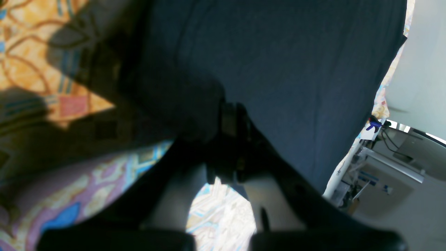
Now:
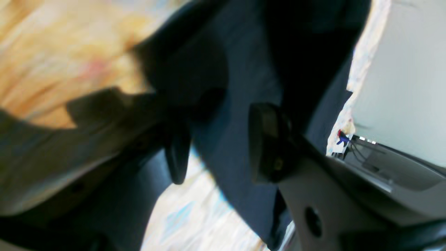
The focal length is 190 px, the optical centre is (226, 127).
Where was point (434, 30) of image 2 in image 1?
out of view
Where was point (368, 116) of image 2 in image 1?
[403, 97]
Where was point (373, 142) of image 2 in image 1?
[409, 126]
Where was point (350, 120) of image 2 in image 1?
[384, 103]
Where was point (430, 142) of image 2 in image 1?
out of view
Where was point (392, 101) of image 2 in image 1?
[433, 78]
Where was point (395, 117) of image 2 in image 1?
[436, 96]
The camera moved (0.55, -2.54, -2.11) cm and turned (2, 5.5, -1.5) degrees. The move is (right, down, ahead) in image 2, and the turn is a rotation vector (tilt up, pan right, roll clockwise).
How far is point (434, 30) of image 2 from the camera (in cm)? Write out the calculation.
Same point in image 1: out of view, so can't triangulate
Depth ≈ 56.1 cm
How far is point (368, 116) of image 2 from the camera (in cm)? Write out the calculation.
Same point in image 1: (403, 97)
Lens distortion: small
Without the rotation = (403, 97) rotated by (-2, -5.5, 1.5) degrees = (372, 110)
Disparity in y = 110 - 116 = -6 px, too small to triangulate
Depth ≈ 85.4 cm
